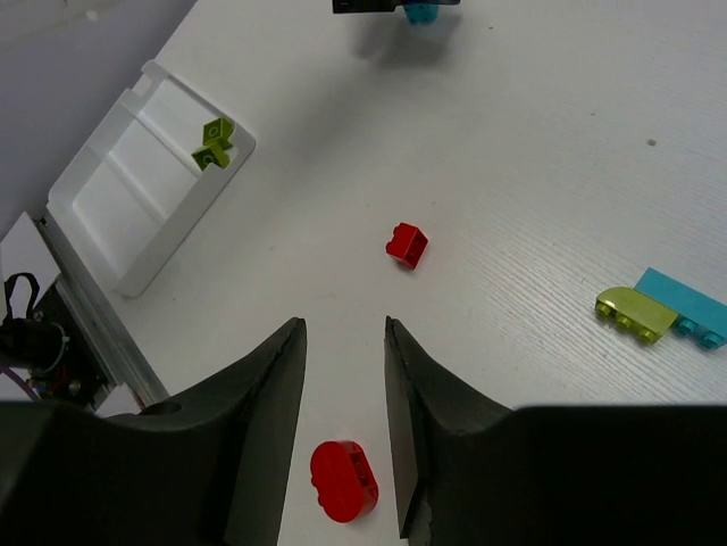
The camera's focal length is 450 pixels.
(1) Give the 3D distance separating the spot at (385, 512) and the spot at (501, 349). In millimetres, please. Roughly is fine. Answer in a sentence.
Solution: It's about 166 mm.
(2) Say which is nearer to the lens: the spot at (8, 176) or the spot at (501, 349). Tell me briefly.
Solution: The spot at (501, 349), I think.
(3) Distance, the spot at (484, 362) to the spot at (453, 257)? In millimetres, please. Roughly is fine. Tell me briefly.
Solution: Approximately 98 mm.
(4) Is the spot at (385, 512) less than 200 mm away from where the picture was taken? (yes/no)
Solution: no
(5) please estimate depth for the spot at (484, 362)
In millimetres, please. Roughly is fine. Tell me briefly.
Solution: Maybe 370 mm.
